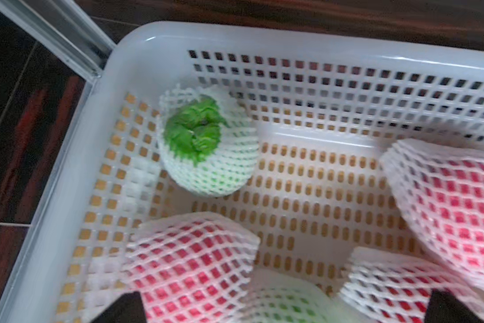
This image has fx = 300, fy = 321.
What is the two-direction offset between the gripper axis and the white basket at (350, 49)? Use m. The gripper should go 0.048m to the right and 0.048m up.
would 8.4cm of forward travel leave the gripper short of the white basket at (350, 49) yep
